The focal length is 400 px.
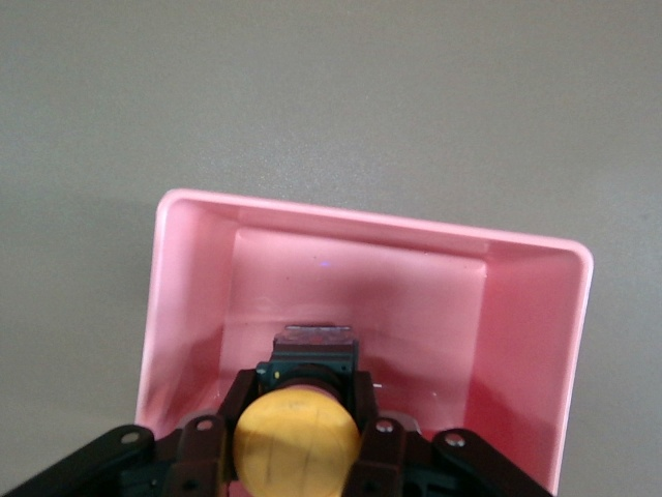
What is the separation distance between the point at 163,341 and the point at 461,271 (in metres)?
0.14

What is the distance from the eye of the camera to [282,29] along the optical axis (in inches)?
7.74

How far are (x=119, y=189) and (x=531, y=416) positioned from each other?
0.21 meters

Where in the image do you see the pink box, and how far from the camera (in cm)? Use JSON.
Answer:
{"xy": [373, 223], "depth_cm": 13.1}

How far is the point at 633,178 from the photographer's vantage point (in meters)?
0.20

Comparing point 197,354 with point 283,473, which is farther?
point 197,354

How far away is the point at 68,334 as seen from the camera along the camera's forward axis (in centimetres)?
20.4

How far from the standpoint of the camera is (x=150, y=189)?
20.1 cm

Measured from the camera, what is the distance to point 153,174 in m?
0.20

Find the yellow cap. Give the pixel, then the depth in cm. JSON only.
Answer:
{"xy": [297, 435], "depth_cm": 11.6}

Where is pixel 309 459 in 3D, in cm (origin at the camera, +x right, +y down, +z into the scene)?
(-0.7, 6.1, 11.6)

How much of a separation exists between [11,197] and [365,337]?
0.19 metres

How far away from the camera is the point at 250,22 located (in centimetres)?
19.7

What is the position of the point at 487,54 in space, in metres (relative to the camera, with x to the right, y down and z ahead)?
(0.076, -0.097, 0.196)

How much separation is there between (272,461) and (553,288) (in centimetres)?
10.9

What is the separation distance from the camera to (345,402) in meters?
0.15

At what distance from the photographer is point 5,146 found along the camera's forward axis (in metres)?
0.20

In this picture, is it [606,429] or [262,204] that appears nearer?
[262,204]
